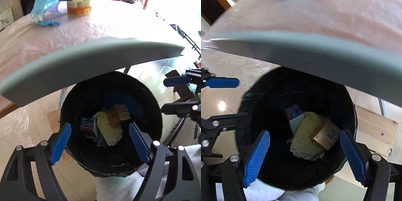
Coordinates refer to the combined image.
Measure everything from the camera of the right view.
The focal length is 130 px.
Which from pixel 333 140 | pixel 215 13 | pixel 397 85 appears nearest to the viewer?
pixel 397 85

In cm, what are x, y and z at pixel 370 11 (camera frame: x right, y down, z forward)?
(7.7, -10.1, 10.4)

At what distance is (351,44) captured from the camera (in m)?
0.068

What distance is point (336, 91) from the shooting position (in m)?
0.222

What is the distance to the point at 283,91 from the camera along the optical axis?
318mm

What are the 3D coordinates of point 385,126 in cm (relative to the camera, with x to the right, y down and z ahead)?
(27.3, 8.5, 35.0)

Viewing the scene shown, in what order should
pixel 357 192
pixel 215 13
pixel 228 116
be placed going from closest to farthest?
pixel 228 116
pixel 357 192
pixel 215 13

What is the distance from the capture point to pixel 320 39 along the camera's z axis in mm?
76

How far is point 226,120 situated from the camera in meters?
0.134

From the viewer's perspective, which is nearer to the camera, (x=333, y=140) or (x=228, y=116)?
(x=228, y=116)

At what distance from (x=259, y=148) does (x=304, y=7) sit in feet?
0.556

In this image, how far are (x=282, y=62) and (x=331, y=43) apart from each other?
2.42 inches

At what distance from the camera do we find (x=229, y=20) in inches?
8.60

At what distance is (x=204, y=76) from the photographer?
157 mm

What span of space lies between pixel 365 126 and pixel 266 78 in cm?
32.6

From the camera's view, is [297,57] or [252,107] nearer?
[297,57]

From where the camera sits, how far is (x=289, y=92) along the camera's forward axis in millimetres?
326

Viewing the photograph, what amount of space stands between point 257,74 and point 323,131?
0.383 m

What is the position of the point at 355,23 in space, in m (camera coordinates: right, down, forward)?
(0.052, -0.075, 0.101)

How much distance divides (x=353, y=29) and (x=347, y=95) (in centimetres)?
11.6

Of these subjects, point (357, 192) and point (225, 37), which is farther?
point (357, 192)

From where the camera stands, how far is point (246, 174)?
2.50 inches

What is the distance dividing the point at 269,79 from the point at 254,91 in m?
0.042
